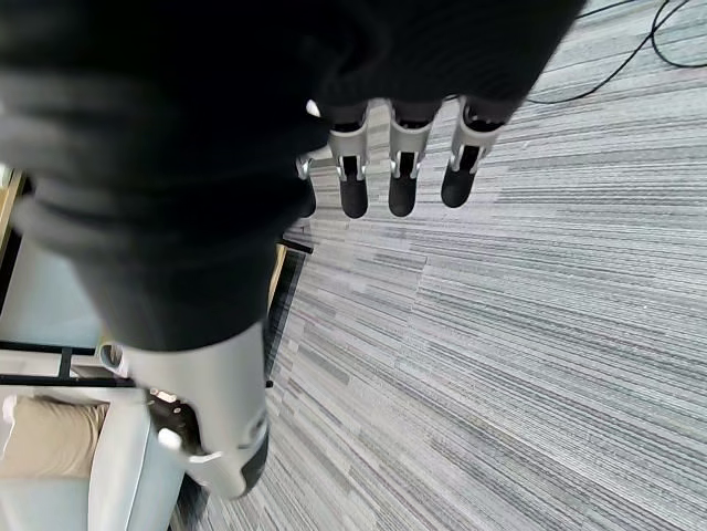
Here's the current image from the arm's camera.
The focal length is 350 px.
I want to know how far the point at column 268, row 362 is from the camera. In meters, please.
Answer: 1.372 m.
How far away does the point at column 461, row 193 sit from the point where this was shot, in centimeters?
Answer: 16.9 cm.
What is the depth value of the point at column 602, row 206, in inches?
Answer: 23.9 in.
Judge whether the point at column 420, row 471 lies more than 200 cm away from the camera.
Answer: No.
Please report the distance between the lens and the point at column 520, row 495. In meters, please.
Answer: 0.600 m.
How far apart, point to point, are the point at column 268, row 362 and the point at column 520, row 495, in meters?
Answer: 0.971 m.
